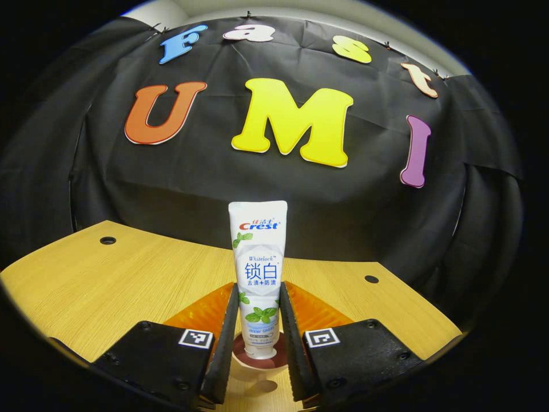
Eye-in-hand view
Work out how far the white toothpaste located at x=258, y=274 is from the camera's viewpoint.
111 mm or so.
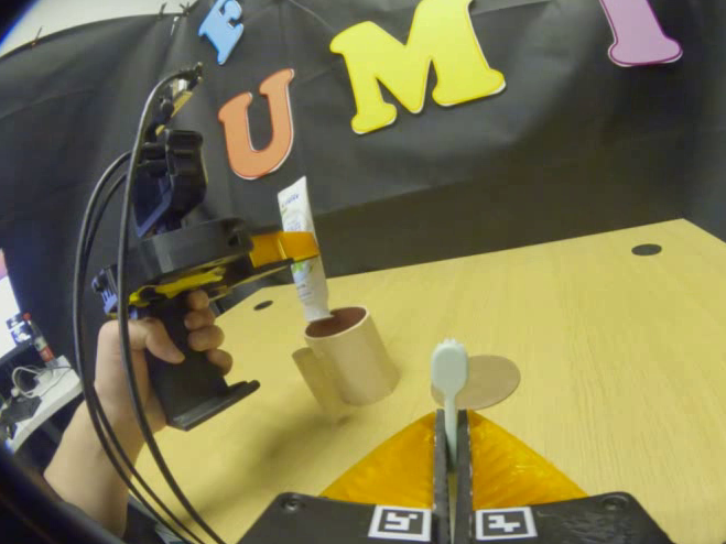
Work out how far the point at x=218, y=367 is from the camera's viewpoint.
243 mm or so.
